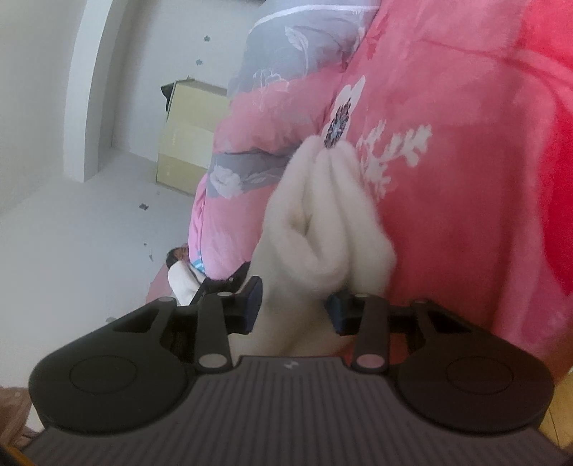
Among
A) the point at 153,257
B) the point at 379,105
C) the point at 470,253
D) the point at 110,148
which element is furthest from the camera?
the point at 110,148

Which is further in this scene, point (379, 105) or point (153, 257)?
point (153, 257)

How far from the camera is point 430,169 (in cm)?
12.6

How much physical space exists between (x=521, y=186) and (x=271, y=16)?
590mm

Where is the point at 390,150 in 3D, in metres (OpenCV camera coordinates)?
(0.073, -0.054, 0.186)

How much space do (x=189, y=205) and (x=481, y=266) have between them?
2856 millimetres

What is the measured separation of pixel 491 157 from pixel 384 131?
137mm

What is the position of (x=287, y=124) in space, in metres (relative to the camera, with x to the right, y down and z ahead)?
(-0.009, -0.227, 0.596)

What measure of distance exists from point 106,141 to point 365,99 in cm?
350.5

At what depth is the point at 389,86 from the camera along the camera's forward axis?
0.228 meters

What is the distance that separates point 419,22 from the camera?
196mm

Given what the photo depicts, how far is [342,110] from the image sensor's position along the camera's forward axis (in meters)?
0.478

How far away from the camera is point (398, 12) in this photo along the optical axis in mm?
289

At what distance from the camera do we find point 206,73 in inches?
98.05

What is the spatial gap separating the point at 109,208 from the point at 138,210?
0.983 ft

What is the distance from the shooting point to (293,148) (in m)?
0.676

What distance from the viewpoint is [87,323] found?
1225 mm

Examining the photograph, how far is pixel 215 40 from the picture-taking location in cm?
228.1

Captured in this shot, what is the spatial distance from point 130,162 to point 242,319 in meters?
3.537

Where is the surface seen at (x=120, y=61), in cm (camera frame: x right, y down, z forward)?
(-198.9, -187.8, 222.0)

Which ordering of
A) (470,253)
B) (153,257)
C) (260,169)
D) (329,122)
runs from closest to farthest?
(470,253)
(329,122)
(260,169)
(153,257)

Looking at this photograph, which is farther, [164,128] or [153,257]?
[164,128]

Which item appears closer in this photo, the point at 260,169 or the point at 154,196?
the point at 260,169
